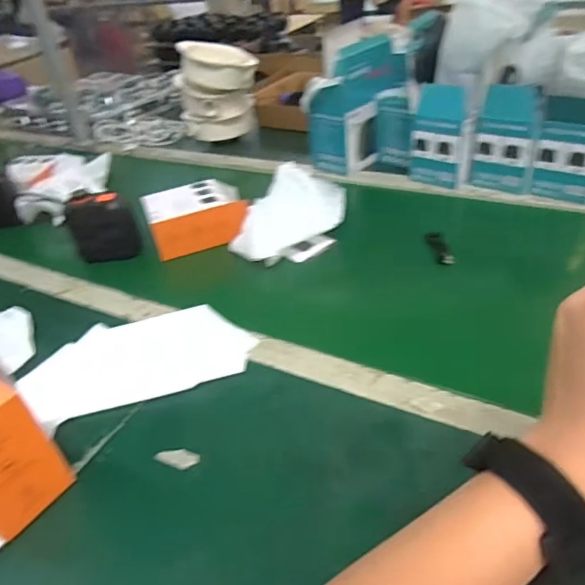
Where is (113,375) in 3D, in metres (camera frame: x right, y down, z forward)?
(-0.184, 0.085, 0.492)

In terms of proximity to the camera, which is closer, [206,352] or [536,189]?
[206,352]

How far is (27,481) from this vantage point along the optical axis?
368mm

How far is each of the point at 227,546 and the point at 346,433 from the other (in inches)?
5.15

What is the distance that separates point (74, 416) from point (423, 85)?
2.162 feet

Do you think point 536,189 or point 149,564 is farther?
point 536,189

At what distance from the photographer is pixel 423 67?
0.725 meters

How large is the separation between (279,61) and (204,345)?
1900 millimetres

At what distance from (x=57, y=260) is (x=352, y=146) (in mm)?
548

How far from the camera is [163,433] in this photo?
43.5 centimetres

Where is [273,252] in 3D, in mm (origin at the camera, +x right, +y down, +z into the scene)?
(-25, -53, 645)

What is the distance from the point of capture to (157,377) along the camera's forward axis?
1.595ft

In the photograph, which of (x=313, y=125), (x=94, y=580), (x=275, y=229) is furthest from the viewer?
(x=313, y=125)

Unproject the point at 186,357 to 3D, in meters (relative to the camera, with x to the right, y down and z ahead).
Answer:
(-0.112, 0.069, 0.508)

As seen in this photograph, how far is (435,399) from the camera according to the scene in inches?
17.38

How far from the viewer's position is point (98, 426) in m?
0.447

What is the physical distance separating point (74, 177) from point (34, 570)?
2.277 feet

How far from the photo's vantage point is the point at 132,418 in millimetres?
455

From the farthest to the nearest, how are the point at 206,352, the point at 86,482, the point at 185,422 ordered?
1. the point at 206,352
2. the point at 185,422
3. the point at 86,482

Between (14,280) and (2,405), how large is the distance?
1.326 ft

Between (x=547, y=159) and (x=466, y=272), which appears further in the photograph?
(x=466, y=272)

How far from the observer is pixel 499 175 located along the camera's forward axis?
760mm

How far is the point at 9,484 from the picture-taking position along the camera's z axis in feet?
1.163
